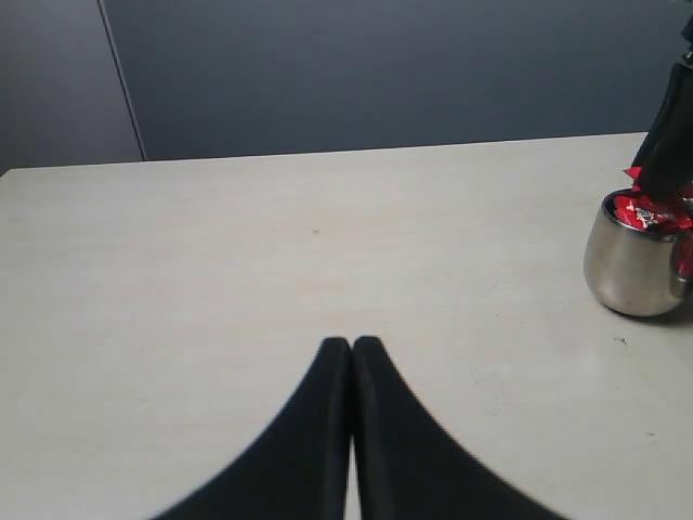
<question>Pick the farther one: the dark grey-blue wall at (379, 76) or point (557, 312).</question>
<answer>The dark grey-blue wall at (379, 76) is further.</answer>
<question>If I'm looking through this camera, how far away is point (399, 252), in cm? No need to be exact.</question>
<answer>Looks like 45 centimeters.</answer>
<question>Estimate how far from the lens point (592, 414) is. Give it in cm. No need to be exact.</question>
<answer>Roughly 30 centimeters.</answer>
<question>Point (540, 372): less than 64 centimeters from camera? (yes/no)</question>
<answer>yes</answer>
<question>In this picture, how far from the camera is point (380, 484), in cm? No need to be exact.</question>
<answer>Approximately 7 centimeters.</answer>
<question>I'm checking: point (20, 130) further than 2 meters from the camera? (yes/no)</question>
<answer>no</answer>
